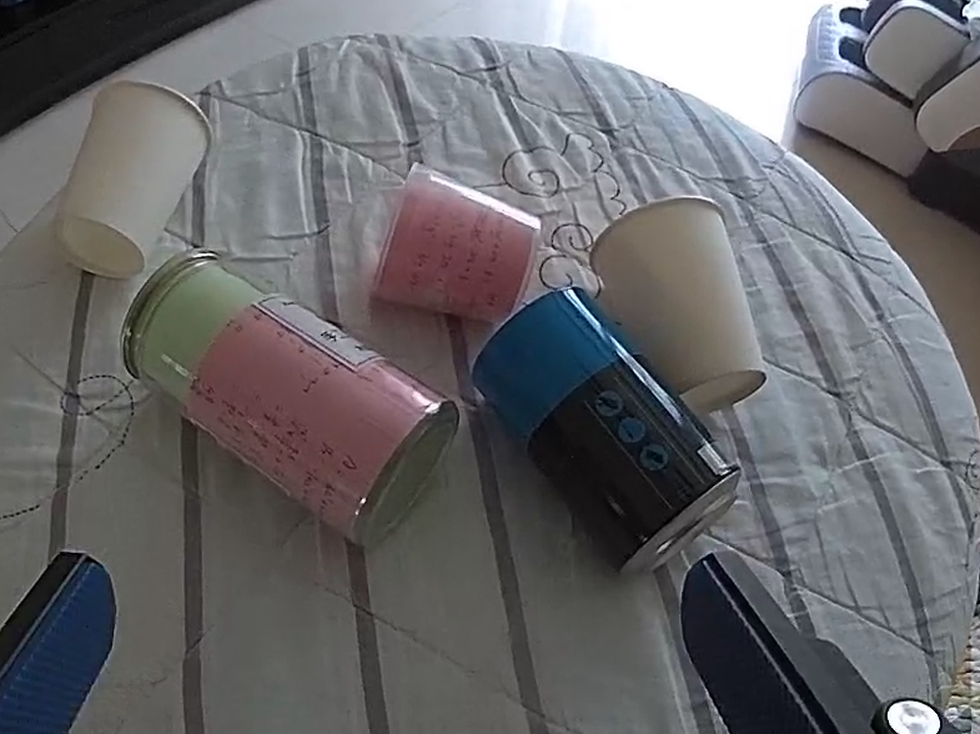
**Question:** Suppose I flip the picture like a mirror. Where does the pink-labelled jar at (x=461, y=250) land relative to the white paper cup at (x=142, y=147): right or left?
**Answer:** left

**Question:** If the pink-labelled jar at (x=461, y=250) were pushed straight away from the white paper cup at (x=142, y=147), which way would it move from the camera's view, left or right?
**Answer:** right

